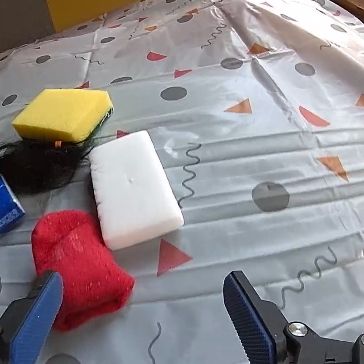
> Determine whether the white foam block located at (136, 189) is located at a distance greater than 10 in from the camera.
No.
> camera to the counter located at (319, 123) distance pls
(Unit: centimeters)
25.2 cm, roughly.
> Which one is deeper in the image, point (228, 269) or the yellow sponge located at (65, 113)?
My answer is the yellow sponge located at (65, 113).
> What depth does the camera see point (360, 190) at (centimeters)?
Its depth is about 19.9 cm.
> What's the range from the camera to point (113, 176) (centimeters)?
I'd estimate 20.8 cm.
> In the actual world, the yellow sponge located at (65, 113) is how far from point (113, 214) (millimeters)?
About 138 mm.
